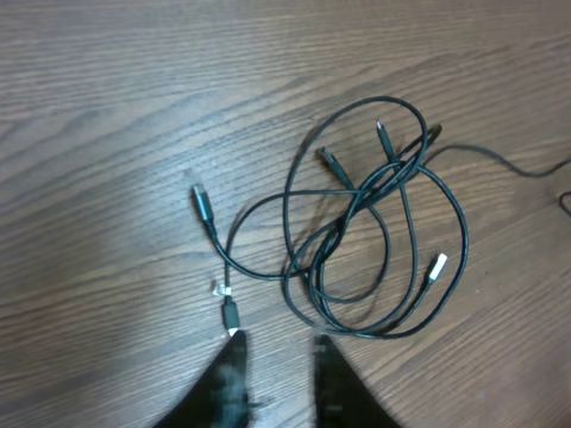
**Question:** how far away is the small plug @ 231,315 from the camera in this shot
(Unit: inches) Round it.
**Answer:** Approx. 13 inches

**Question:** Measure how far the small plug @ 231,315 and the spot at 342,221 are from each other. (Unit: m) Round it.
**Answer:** Approx. 0.12 meters

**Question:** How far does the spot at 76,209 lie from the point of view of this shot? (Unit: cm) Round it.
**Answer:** Approx. 29 centimeters

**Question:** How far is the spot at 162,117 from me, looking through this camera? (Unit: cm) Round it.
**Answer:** Approx. 31 centimeters

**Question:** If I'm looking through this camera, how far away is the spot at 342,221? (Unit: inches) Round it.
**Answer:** Approx. 13 inches

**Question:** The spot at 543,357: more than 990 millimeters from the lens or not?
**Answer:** No

